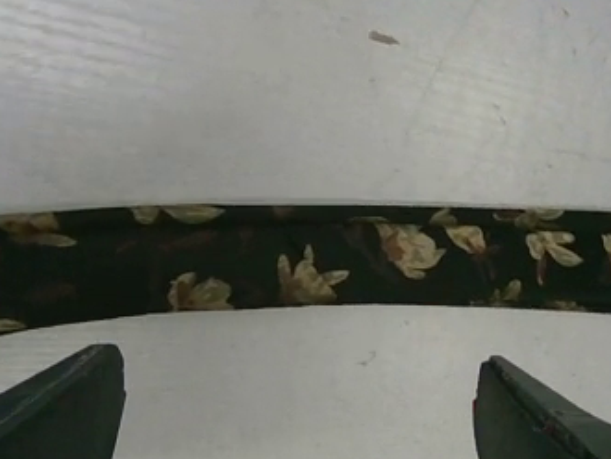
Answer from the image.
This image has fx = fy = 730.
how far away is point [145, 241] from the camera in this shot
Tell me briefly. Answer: Point [145, 241] has a depth from the camera of 25.4 cm.
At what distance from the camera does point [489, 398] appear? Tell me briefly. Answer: Point [489, 398] sits 13.2 cm from the camera.
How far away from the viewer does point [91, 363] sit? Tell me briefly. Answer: The z-distance from the camera to point [91, 363] is 13.2 cm.
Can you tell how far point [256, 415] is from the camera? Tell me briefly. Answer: Point [256, 415] is at a depth of 29.2 cm.
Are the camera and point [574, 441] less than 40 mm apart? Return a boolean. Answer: False
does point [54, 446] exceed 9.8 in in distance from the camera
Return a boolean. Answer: False
